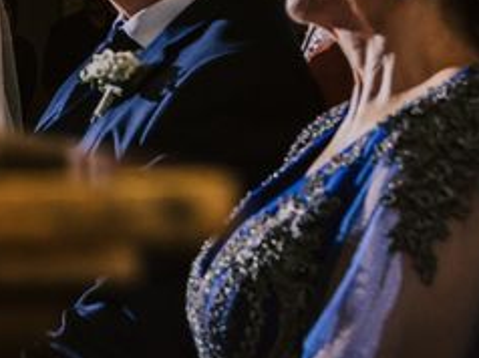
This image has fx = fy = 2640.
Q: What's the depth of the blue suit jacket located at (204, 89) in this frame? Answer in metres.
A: Approx. 3.51 m
